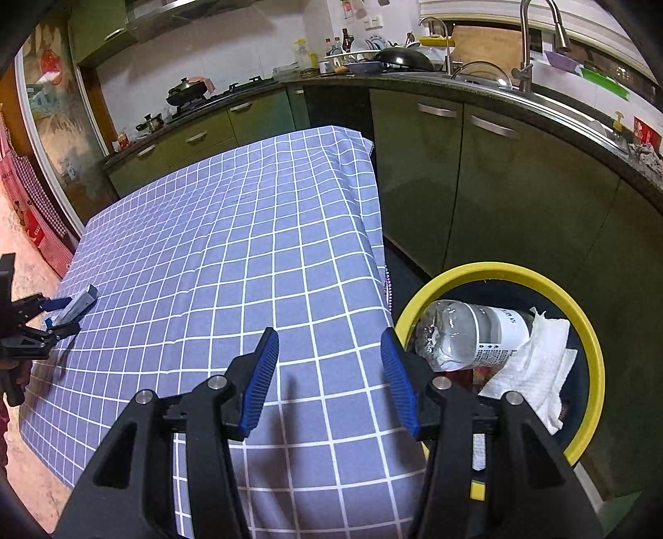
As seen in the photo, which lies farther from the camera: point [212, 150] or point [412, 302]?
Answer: point [212, 150]
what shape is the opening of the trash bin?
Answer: round
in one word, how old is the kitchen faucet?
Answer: unknown
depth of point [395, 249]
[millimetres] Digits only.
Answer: 1202
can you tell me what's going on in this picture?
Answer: a robot gripper with blue-padded fingers is over a table with a checkered cloth in a kitchen with green cabinets, next to a yellow-rimmed bin holding a plastic bottle and crumpled white paper.
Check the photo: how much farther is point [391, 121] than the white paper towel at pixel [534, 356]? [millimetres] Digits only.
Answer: 571
